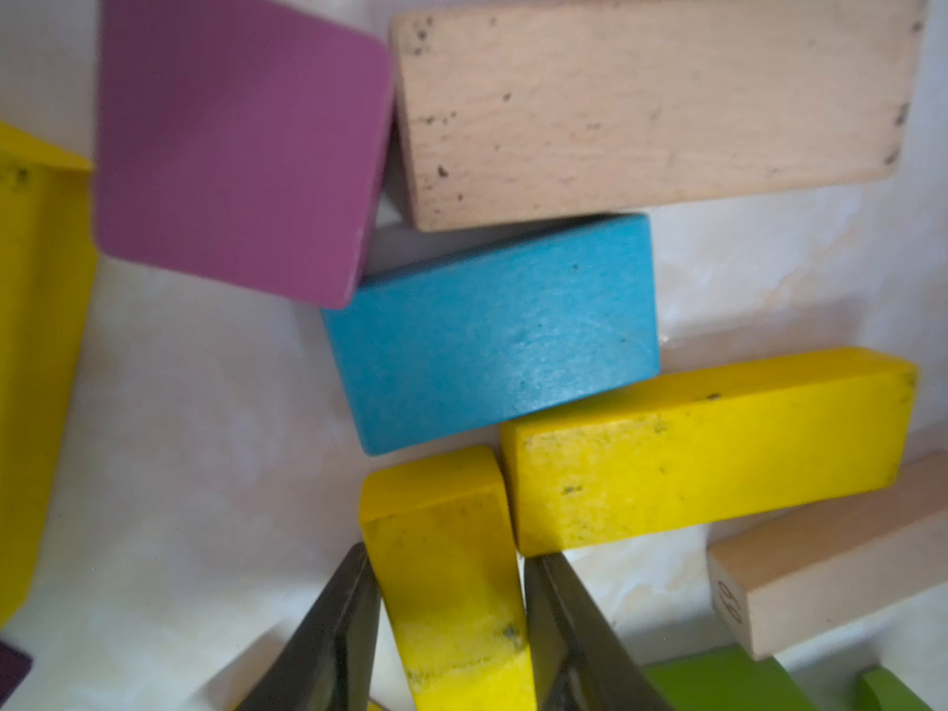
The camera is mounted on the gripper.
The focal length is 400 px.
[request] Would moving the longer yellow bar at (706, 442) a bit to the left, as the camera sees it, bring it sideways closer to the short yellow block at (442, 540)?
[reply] yes
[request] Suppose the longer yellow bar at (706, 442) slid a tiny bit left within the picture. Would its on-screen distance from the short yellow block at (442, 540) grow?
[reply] no
